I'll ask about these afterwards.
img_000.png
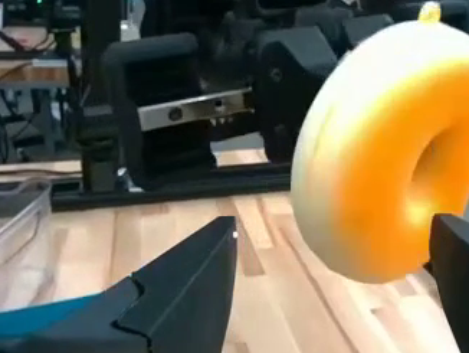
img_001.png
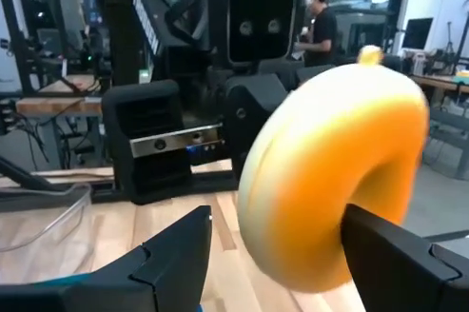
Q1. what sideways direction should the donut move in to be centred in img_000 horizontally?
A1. left

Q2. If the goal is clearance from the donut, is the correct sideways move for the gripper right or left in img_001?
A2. left

